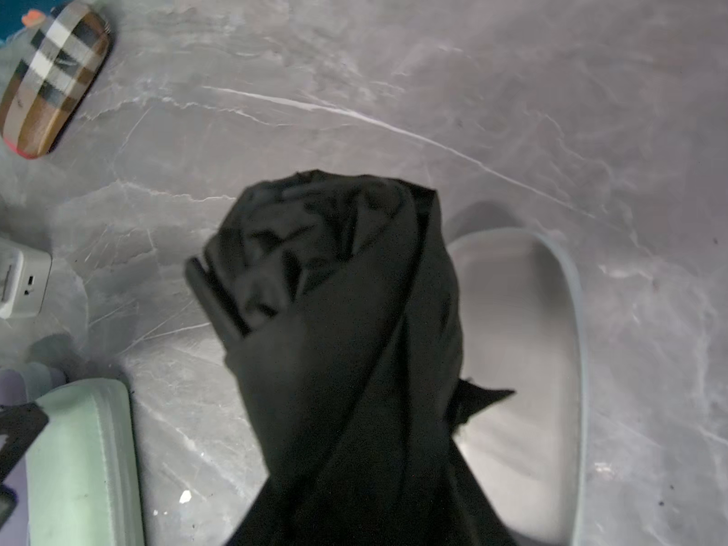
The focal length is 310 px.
Q1. If I'm looking through this camera, how far away is the point at column 704, row 480 in cm? Round it.
A1. Approx. 17 cm

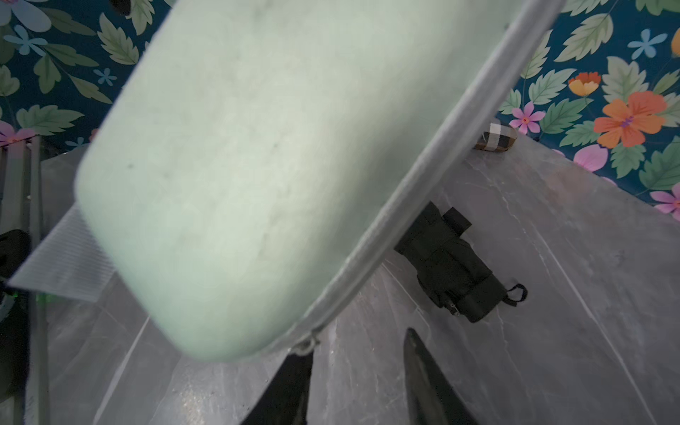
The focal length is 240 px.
Q2. If I'm looking through this camera, how far away is the point at column 569, row 368 in cm? Round it.
A2. Approx. 24 cm

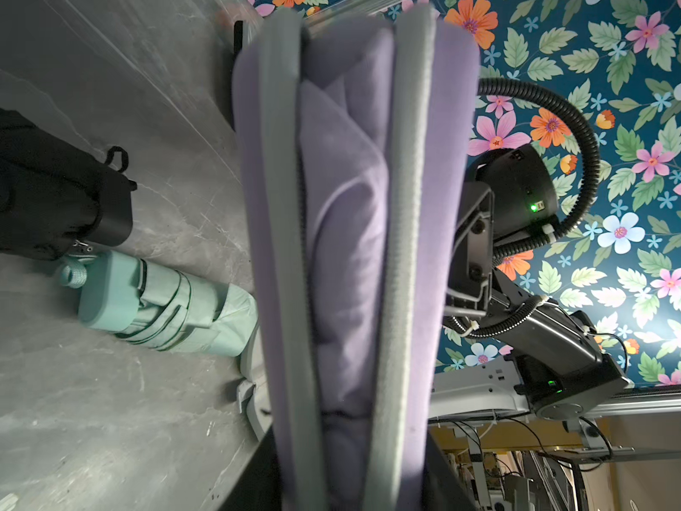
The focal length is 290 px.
Q3. If I'm looking through this camera, how far away is the lavender umbrella at column 346, row 199 in cm? Round it.
A3. Approx. 6 cm

